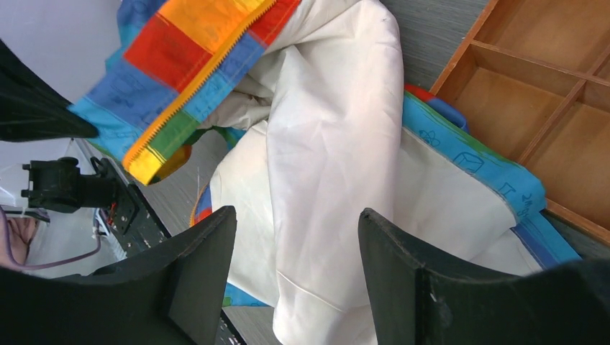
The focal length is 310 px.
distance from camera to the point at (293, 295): 8.0 inches
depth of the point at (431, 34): 12.6 inches
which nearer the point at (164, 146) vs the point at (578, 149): the point at (578, 149)
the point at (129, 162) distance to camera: 12.6 inches
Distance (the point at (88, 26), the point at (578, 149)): 36.2 inches
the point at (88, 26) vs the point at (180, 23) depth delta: 17.1 inches
